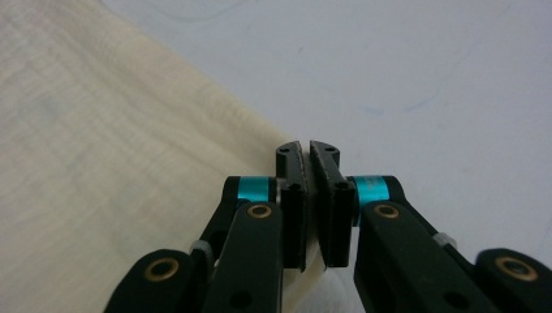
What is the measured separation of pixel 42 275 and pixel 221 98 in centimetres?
10.1

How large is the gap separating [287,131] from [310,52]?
0.199ft

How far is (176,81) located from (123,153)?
0.05m

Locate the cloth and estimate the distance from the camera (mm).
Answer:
[111,150], 132 mm

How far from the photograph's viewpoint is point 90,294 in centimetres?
10.3

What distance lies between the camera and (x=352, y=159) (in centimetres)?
13.4

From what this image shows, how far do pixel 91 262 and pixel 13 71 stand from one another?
0.12 metres

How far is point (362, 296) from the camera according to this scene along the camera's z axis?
0.243 ft

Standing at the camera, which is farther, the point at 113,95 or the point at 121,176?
the point at 113,95

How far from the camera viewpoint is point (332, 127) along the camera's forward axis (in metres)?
0.14

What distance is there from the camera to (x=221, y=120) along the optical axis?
0.13 meters

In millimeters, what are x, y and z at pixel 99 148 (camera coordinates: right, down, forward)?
(-83, -4, 133)

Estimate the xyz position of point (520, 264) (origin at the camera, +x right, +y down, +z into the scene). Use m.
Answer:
(0.048, 0.021, 0.055)

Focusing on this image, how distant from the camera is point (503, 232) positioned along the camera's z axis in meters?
0.12

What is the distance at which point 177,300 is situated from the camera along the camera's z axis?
0.159 ft

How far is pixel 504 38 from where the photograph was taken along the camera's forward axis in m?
0.18

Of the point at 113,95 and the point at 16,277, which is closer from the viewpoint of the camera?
the point at 16,277

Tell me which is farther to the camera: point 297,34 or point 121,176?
point 297,34
